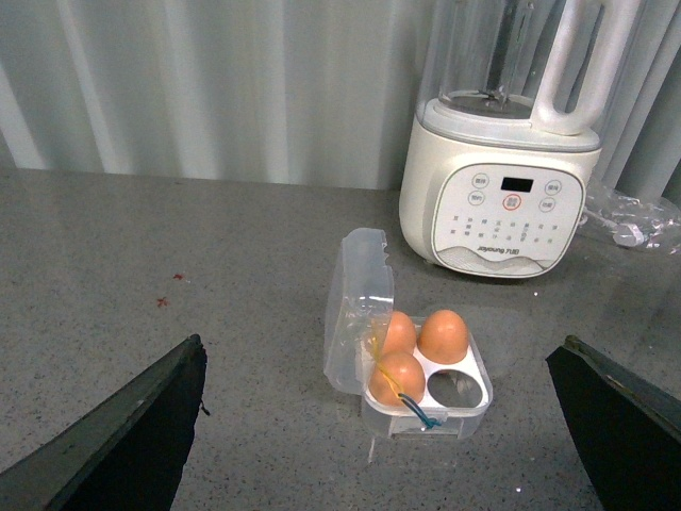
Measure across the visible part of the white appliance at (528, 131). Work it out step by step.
Real span ≈ 19.2 cm
Endpoints: (417, 110), (600, 145)
Span in pixels = √((600 - 417)² + (145 - 110)²) = 186 px
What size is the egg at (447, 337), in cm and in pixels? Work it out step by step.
Real span ≈ 3.8 cm
Endpoints: (422, 329), (467, 344)
Span in pixels = √((467 - 422)² + (344 - 329)²) = 47 px
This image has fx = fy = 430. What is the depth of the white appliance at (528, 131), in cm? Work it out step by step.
Distance = focal length · real span / span in pixels = 430 · 19.2 / 186 = 44.4 cm
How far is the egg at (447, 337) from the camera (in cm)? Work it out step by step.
Distance = focal length · real span / span in pixels = 430 · 3.8 / 47 = 34.8 cm
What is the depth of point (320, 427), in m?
0.326
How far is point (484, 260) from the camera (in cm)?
47.3
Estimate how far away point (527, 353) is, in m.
0.416
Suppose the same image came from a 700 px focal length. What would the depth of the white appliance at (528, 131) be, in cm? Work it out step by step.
Distance = focal length · real span / span in pixels = 700 · 19.2 / 186 = 72.3 cm
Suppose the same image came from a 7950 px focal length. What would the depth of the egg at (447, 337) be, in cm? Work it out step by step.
Distance = focal length · real span / span in pixels = 7950 · 3.8 / 47 = 642.8 cm
